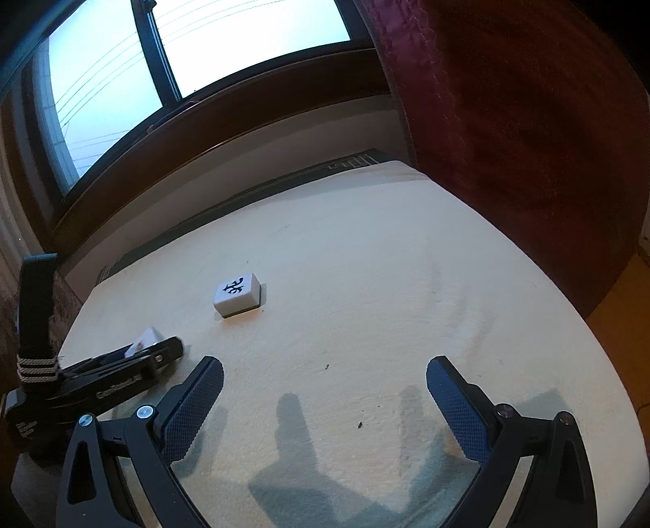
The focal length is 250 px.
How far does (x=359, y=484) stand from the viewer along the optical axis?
9.1cm

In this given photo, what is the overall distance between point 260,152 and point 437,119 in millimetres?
347

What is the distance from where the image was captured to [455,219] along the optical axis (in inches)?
8.57

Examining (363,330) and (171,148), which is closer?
(363,330)

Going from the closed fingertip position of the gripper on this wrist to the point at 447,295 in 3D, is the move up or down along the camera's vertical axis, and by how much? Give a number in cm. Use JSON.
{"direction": "up", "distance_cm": 2.8}

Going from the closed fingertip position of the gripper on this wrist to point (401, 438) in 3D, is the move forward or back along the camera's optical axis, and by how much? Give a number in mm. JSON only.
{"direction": "back", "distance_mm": 25}

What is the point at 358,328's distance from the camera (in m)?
0.164

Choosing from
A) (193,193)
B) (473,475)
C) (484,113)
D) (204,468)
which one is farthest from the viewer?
(193,193)

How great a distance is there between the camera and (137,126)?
0.400 metres

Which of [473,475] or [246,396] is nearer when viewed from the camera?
[473,475]

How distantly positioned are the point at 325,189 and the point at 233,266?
7.08 inches

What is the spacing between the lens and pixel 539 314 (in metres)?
0.120

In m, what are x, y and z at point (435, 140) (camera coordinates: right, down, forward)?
(0.162, -0.213, 0.306)

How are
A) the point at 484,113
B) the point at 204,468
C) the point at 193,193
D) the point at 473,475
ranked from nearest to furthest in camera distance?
the point at 473,475 < the point at 204,468 < the point at 484,113 < the point at 193,193

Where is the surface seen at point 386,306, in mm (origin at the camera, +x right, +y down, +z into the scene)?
(41, 16, 170)

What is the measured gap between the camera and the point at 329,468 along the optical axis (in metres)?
0.101

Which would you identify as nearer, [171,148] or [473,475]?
[473,475]

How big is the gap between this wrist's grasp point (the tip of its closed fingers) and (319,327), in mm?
46

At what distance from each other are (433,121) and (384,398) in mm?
355

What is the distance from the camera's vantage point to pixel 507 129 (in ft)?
0.562

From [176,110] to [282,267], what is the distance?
452 millimetres

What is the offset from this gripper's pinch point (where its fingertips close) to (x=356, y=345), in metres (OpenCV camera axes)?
(0.018, 0.002, 0.026)

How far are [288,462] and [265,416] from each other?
0.110 ft

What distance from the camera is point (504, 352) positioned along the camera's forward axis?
11.5cm

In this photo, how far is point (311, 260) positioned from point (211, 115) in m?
0.404

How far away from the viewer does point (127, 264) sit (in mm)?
449

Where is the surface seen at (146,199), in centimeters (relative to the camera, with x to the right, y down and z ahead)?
(-42.7, -20.0, 45.7)
